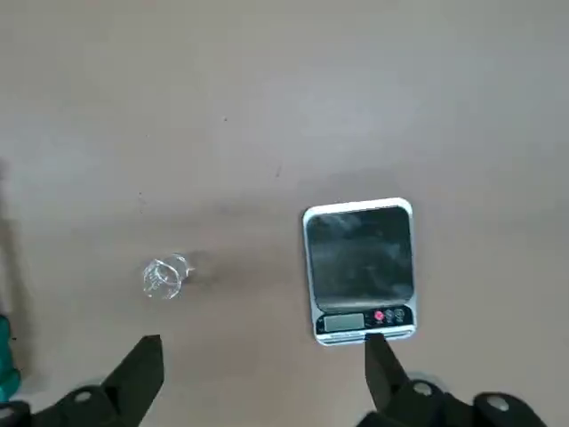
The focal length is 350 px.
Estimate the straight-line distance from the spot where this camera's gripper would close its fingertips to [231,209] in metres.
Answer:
0.331

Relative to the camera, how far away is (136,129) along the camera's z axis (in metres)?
0.456

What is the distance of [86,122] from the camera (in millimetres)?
453

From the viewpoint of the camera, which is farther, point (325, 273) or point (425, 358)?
point (425, 358)

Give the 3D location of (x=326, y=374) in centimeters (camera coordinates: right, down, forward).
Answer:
(6.2, 24.0, 51.5)

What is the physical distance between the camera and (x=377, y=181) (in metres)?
0.471

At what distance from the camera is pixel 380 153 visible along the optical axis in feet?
1.526

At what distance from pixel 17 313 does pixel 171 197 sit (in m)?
0.284

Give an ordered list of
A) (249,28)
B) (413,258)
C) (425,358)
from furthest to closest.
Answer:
(425,358) → (413,258) → (249,28)

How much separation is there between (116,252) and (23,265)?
13.4cm

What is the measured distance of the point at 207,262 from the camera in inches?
19.10

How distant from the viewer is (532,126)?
0.463 meters

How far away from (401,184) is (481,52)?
7.84 inches

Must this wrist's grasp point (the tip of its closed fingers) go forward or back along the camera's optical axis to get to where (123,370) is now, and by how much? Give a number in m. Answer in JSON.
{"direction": "back", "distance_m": 0.045}

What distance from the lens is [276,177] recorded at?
1.537 ft

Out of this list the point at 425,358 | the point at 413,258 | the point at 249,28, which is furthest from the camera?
the point at 425,358

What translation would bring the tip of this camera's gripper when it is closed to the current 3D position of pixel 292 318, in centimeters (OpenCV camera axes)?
(1.9, 9.6, 34.4)

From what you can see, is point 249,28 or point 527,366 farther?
point 527,366

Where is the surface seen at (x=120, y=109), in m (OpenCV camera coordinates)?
(-0.218, -0.139, 0.451)

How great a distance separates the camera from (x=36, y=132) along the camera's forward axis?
45.4 centimetres

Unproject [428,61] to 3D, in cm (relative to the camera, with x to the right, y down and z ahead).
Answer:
(18.7, -20.1, 44.8)

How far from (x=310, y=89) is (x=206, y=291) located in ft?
1.027

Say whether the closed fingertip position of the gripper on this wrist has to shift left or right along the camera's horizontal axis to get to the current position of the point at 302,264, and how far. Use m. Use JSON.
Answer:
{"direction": "right", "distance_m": 0.033}

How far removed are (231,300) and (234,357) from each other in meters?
0.089

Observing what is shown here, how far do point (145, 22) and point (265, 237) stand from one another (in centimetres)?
31.8

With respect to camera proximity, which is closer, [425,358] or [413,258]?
[413,258]

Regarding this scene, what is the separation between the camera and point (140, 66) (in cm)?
44.3
